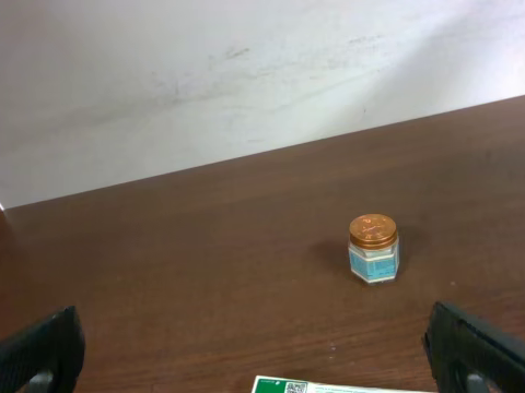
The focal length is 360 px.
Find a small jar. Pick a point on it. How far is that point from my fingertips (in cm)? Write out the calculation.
Where the fingertips would meet: at (254, 323), depth ≈ 9.5 cm
Small jar: at (374, 255), depth ≈ 30.0 cm
Ahead = object depth - fingertip depth = 30.0 - 9.5 = 20.5 cm
Right of the fingertips ≈ 9.9 cm
Down from the fingertips ≈ 1.6 cm
Distance = √(ahead² + right² + down²) = √(20.5² + 9.9² + 1.6²) = 22.8 cm
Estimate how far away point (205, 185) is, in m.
0.569
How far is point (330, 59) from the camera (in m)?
0.555
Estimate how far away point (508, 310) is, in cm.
26.7
